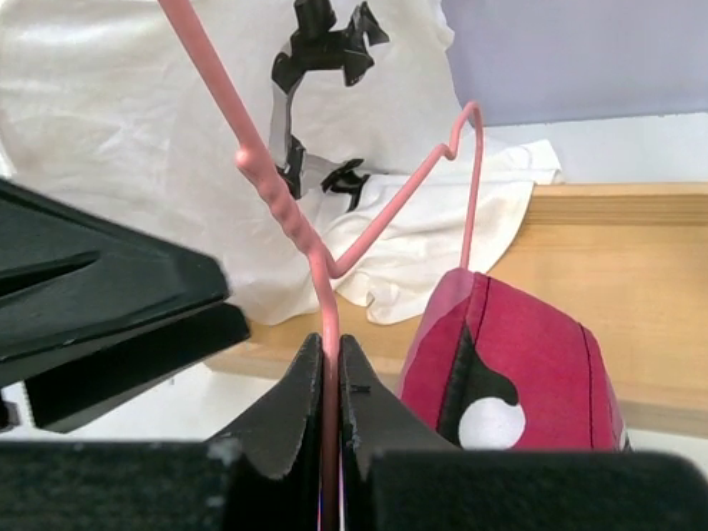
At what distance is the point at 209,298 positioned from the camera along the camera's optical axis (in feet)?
0.50

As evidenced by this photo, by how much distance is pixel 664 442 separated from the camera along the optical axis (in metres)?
0.46

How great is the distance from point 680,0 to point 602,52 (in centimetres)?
8.5

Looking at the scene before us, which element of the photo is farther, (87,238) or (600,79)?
(600,79)

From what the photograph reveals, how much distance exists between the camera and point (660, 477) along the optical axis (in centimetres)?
3.3

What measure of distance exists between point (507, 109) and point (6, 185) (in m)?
0.68

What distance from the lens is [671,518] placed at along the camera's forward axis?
0.104 ft

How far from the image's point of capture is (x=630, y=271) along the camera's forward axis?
558 mm

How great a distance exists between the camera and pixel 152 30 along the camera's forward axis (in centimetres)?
37.8

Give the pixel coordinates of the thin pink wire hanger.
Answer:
(281, 205)

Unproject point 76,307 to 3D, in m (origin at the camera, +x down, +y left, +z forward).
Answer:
(0.011, 0.073, 0.145)

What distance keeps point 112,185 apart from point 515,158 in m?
0.46

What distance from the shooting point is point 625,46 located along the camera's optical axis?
63.5cm

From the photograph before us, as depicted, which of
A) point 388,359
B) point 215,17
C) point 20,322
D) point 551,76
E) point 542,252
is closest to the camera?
point 20,322

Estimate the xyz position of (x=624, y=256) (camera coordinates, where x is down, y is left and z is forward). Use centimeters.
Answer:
(-0.8, -27.2, 56.8)

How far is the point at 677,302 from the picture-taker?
1.718ft

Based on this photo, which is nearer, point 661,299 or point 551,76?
point 661,299

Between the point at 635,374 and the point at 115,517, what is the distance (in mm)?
538
